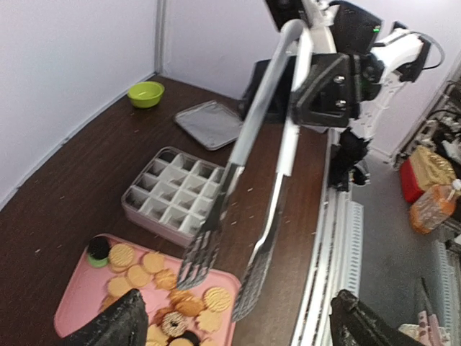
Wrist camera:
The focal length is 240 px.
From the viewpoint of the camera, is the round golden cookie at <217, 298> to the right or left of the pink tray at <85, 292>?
Right

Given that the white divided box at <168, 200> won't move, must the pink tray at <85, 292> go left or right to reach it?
Right

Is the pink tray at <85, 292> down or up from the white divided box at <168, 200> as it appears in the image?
Down

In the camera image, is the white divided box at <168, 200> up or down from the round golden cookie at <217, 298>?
Up

